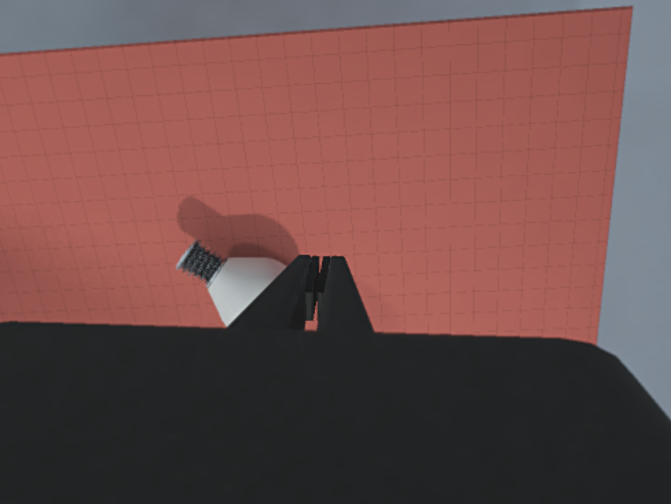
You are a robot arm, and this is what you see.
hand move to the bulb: 0.07 metres left; 0.08 metres down; 0.15 metres forward
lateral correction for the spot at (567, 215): right
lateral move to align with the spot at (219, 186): 0.09 metres left
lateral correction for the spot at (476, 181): 0.09 metres right
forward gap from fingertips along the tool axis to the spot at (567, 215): 0.19 metres
